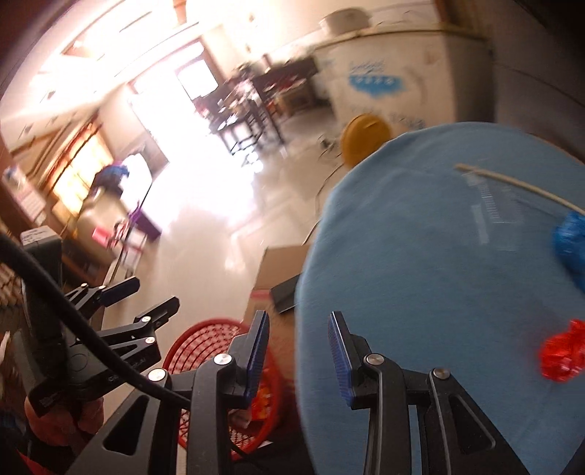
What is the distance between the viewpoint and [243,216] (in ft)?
5.13

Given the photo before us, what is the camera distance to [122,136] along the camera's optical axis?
3319 mm

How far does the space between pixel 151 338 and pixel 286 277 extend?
409mm

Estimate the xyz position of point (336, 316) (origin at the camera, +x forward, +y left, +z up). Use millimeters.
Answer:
(107, -20, -29)

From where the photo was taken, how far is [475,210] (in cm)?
22.8

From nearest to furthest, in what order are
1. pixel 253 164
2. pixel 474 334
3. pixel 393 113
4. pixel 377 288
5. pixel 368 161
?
pixel 474 334 < pixel 377 288 < pixel 368 161 < pixel 393 113 < pixel 253 164

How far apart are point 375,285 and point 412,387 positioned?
6.91 inches

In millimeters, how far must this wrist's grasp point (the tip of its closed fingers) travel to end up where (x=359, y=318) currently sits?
111

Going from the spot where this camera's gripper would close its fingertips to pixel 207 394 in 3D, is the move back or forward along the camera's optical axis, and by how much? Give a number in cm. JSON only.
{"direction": "back", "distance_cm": 7.2}

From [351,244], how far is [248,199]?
1.54 meters

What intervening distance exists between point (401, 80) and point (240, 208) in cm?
139.5

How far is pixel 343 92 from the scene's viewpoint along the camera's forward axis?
1205 millimetres

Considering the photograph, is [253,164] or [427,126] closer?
[427,126]

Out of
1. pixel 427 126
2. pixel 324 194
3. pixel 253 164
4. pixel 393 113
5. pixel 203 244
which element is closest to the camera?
pixel 427 126

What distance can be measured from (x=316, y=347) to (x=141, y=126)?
18.207ft

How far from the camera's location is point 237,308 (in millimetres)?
1090

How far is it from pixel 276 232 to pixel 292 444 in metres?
1.17

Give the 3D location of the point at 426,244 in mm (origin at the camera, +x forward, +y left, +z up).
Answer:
(232, -155, 15)

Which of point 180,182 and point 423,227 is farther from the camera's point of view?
point 180,182

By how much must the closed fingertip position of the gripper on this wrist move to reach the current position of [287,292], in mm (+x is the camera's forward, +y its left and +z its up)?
(360, 17, -40)

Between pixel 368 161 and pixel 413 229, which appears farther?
pixel 368 161

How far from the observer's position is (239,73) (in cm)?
350.3

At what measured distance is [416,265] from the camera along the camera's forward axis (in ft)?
0.73

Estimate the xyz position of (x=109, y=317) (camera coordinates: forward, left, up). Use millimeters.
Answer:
(1539, 1758, -570)

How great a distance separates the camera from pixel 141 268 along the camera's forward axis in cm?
176.3

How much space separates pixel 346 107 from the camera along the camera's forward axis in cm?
131.4

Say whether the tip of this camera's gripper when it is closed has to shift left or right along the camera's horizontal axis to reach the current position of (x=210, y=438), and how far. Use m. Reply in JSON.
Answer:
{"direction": "left", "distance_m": 0.023}
